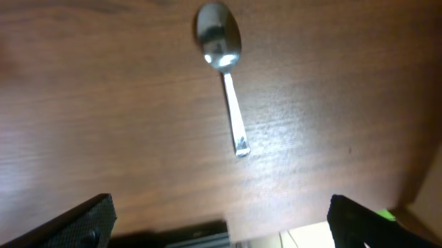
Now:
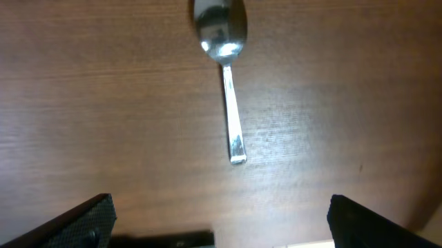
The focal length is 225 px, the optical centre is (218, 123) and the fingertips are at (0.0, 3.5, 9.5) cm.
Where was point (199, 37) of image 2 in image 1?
[203, 52]
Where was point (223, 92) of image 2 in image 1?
[225, 96]
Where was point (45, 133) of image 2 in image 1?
[64, 143]
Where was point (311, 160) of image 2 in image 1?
[305, 148]
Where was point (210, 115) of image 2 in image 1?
[216, 115]
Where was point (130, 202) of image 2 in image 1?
[150, 199]
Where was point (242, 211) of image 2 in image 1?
[249, 199]
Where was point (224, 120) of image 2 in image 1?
[227, 119]
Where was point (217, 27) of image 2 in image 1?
[216, 42]
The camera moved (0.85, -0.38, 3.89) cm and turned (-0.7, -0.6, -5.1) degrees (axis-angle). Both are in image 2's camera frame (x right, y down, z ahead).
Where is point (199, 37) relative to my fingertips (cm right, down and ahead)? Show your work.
Match in image 1: (203, 52)
Lens distortion: small, but there's too little parallax to triangulate reliably
Depth ≈ 18.2 cm
Right of the camera = (x - centre x) · depth / focal length = (199 - 218) · 18.2 / 225 = -1.5 cm
Down from the camera = (y - centre y) · depth / focal length = (37 - 123) · 18.2 / 225 = -7.0 cm
Offset = (right, down, depth) - fingertips = (-1.5, -7.0, 18.2) - (0.0, 3.5, 9.5) = (-1.5, -10.5, 8.7) cm
Would the fingertips close on that exact spot? no
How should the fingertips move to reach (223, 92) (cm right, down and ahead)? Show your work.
Match in image 1: (225, 96)
Lens distortion: small
With the camera's turn undone = (225, 96) rotated by (0.7, 0.6, 5.1) degrees = (230, 94)
Disparity in x = 230 - 223 = 7 px, too small to triangulate
Depth ≈ 21.7 cm
Right of the camera = (x - centre x) · depth / focal length = (223 - 218) · 21.7 / 225 = 0.5 cm
Down from the camera = (y - centre y) · depth / focal length = (92 - 123) · 21.7 / 225 = -3.0 cm
Offset = (right, down, depth) - fingertips = (0.5, -3.0, 21.7) - (0.0, 3.5, 9.5) = (0.5, -6.5, 12.2) cm
Would the fingertips close on that exact spot? no
